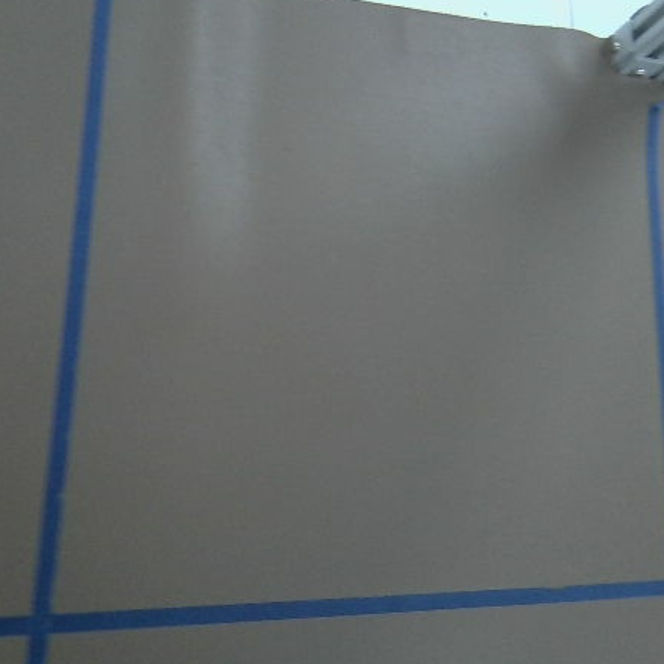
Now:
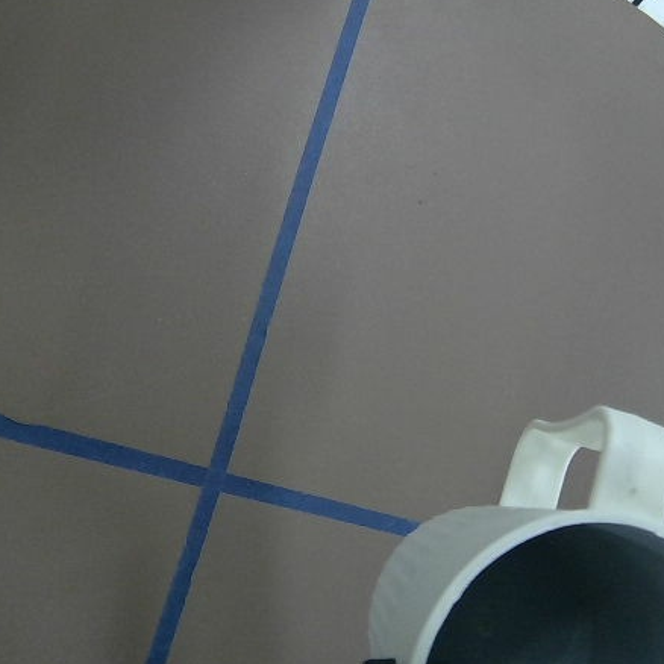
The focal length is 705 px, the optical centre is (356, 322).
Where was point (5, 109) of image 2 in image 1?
[481, 381]
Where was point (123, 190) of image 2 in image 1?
[563, 403]
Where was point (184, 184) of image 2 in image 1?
[596, 382]
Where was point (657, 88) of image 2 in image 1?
out of view
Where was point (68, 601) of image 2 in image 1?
out of view
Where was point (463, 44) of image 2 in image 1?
out of view
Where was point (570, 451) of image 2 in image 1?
out of view
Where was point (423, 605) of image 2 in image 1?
out of view
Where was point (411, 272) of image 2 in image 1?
out of view
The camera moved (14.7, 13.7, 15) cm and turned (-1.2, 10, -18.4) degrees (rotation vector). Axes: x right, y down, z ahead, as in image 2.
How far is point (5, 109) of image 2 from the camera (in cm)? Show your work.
Match in image 1: (481, 381)
Lens distortion: small
Corrected for the turn = (481, 381) rotated by (1.2, -10, 18.4) degrees = (336, 382)
Disparity in x = 336 - 5 = 331 px
Pixels from centre = 336 - 356 = -20 px
Depth = (focal length · move right - pixels from centre · move ahead) / disparity = (705 · 14.7 - (-20) · 15) / 331 = (10363.5 - (-300)) / 331 = 10663.5 / 331 = 32.2 cm
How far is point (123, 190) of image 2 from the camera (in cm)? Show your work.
Match in image 1: (563, 403)
Lens distortion: small
Corrected for the turn = (563, 403) rotated by (1.2, -10, 18.4) degrees = (404, 426)
Disparity in x = 404 - 123 = 281 px
Pixels from centre = 404 - 356 = 48 px
Depth = (focal length · move right - pixels from centre · move ahead) / disparity = (705 · 14.7 - 48 · 15) / 281 = (10363.5 - 720) / 281 = 9643.5 / 281 = 34.3 cm
